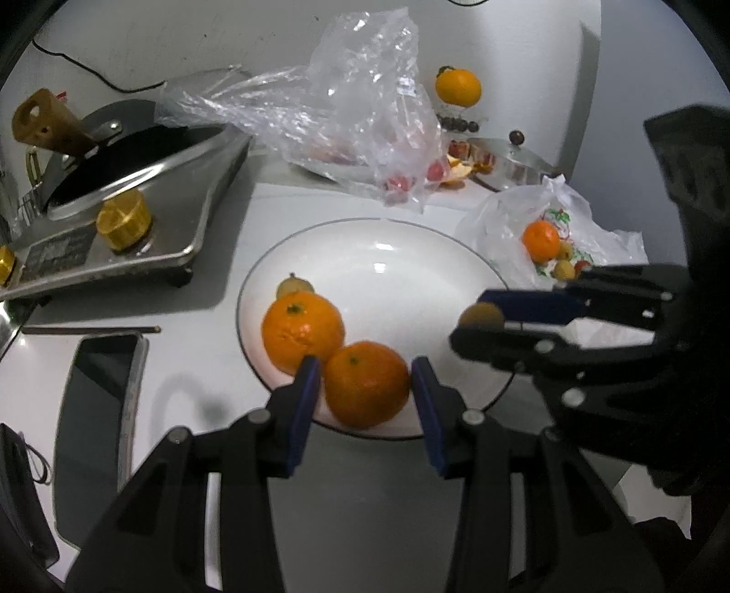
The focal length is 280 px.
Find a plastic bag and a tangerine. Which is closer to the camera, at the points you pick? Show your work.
Plastic bag: pixel (351, 116), depth: about 27.5 cm
Tangerine: pixel (302, 324), depth: about 12.9 cm
Compare the depths: 12.9 < 27.5
Answer: tangerine
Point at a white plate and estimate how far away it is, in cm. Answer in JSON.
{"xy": [401, 283], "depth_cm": 21.1}
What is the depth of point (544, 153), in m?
0.697
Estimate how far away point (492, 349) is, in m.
0.110
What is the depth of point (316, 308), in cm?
13.7
